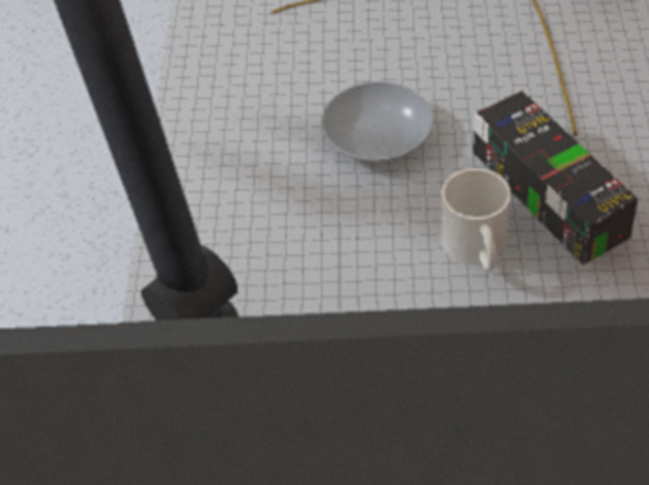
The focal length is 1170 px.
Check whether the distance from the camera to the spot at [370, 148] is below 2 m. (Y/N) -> Y.
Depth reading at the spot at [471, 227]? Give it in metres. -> About 1.25 m.
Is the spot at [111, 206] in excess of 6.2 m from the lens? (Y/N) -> N.
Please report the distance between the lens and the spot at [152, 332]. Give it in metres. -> Maybe 0.75 m.
